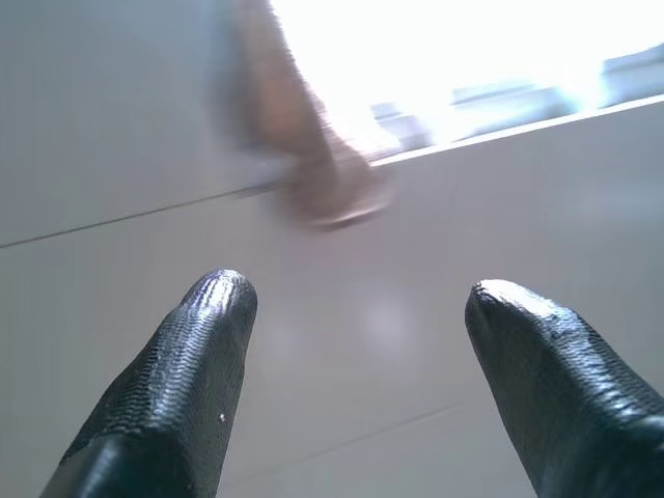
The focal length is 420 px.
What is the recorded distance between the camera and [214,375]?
0.071m

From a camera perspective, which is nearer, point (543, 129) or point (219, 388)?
point (219, 388)

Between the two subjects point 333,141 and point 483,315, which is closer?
point 483,315

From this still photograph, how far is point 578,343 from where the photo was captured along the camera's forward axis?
0.068 m

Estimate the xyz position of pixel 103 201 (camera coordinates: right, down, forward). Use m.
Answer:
(-0.179, -0.035, 0.324)

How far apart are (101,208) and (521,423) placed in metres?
0.334

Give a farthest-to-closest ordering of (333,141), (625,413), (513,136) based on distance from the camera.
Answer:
(513,136), (333,141), (625,413)

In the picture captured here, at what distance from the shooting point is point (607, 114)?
37.9 cm

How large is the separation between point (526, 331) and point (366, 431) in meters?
0.381

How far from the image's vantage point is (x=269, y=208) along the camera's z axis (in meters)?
0.340

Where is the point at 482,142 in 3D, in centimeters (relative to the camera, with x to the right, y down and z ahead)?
(12.7, -9.0, 36.1)

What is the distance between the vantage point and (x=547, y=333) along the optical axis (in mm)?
71

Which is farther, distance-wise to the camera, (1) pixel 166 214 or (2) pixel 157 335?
(1) pixel 166 214

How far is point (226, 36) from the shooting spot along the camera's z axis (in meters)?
0.311

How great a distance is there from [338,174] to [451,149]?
103 mm

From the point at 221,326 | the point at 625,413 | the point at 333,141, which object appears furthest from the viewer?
the point at 333,141

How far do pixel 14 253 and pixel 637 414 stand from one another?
392mm

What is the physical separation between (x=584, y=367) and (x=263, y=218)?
29.7 centimetres

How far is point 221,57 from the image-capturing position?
0.313 meters

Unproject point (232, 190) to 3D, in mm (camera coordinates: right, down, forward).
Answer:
(-81, -45, 334)

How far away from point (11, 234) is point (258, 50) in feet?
0.768

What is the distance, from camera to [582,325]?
0.235 ft

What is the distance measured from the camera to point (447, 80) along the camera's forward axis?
1.325 ft
